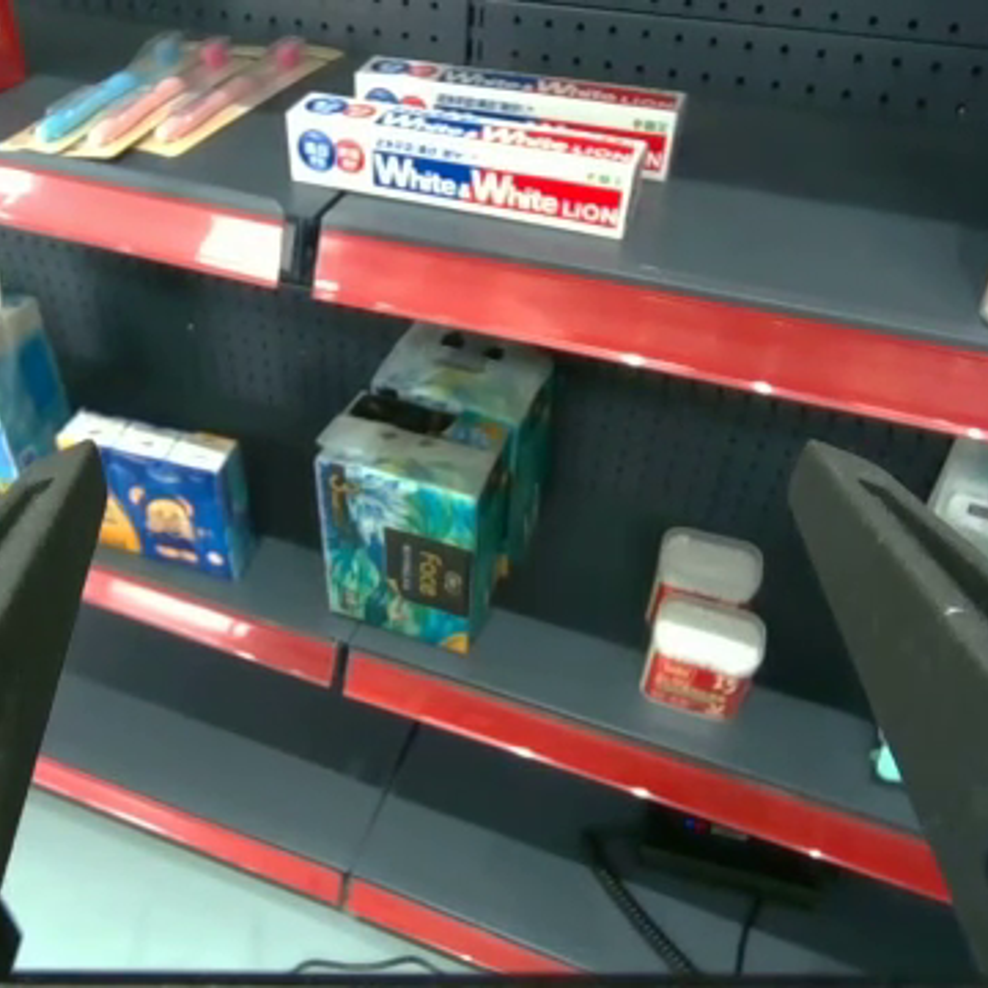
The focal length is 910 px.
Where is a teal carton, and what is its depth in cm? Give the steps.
Pixel: (415, 484)
Opposite edges: (318, 498), (499, 543)
Size in pixels = sqrt((499 - 318)^2 + (543 - 498)^2) = 187 px
Actual size: about 14.6 cm
Depth = focal length * actual size / size in pixels = 910 * 14.6 / 187 = 71.0 cm
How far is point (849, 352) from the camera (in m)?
0.441
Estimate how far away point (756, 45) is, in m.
0.615
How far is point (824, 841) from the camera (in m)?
0.677
